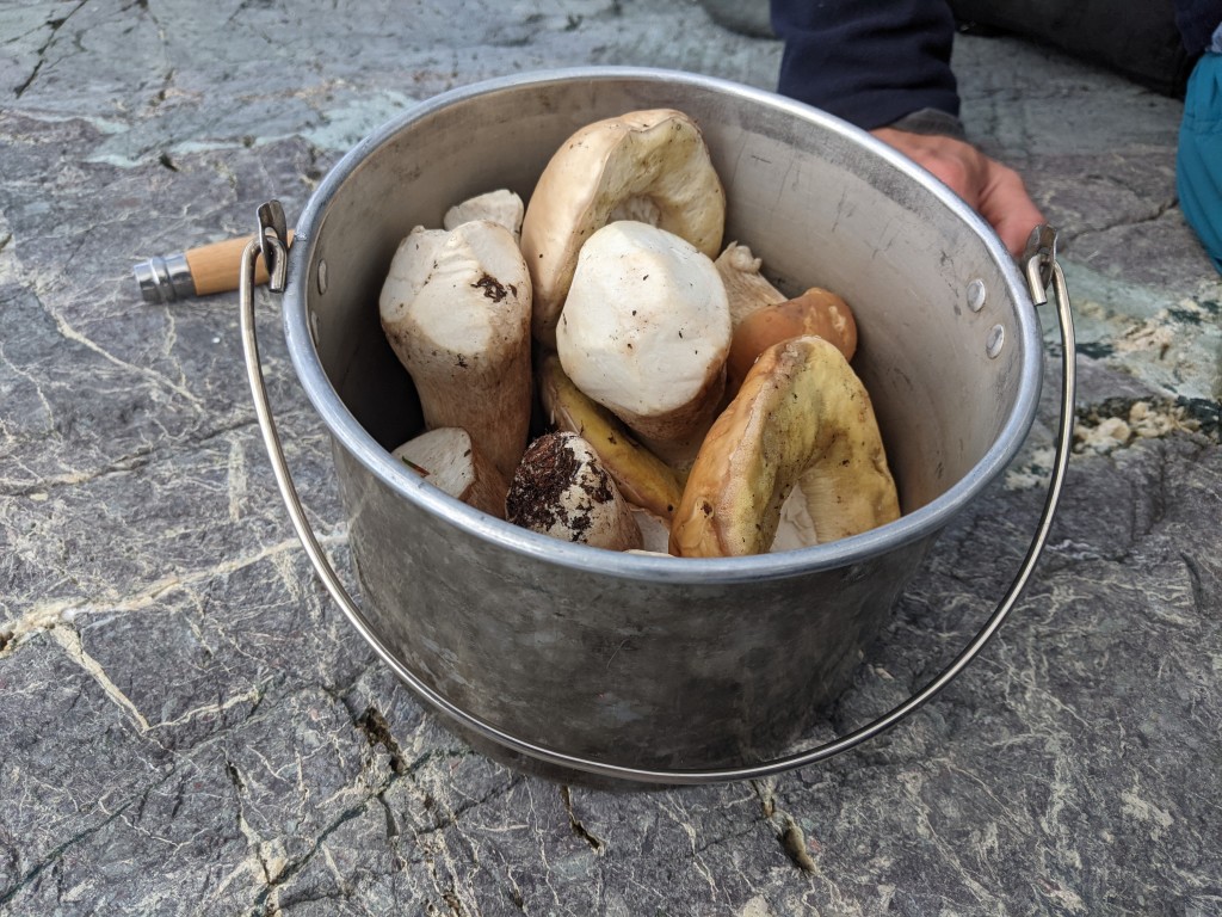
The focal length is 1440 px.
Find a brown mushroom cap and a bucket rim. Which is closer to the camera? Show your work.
Brown mushroom cap: at (617, 190), depth: about 44.5 cm
Bucket rim: at (624, 560), depth: about 32.5 cm
Depths: 32.5 < 44.5
Closer: bucket rim
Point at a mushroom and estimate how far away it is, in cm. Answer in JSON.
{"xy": [464, 333], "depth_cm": 42.3}
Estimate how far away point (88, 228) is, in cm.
58.6
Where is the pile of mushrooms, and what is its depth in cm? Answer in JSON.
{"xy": [631, 362], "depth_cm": 41.6}
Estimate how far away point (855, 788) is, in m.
0.435
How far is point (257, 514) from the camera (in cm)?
49.2
